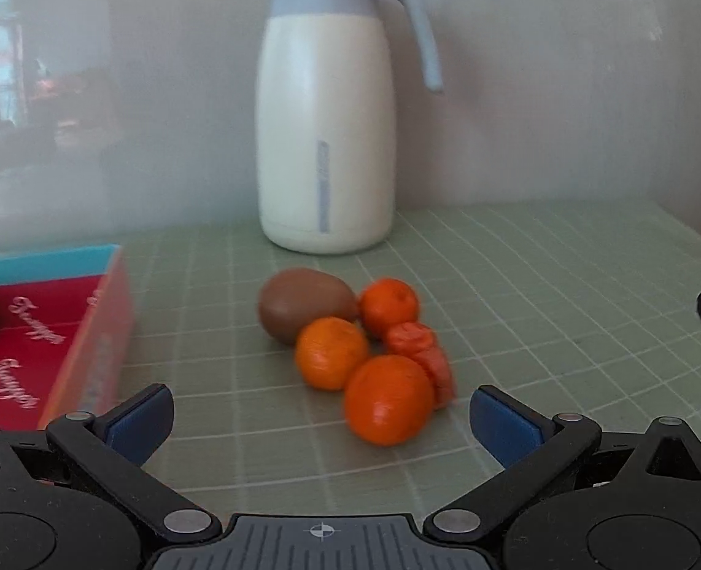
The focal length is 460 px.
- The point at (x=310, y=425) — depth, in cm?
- 22.1 cm.
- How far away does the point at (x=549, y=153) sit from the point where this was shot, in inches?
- Approximately 21.7 in.
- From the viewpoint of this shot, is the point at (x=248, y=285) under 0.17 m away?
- No.
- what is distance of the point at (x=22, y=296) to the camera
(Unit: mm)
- The point at (x=22, y=296) sits about 272 mm away.
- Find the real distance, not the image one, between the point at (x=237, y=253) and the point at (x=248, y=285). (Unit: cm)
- Close to 6.4 cm.
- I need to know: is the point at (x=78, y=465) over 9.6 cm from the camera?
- No.
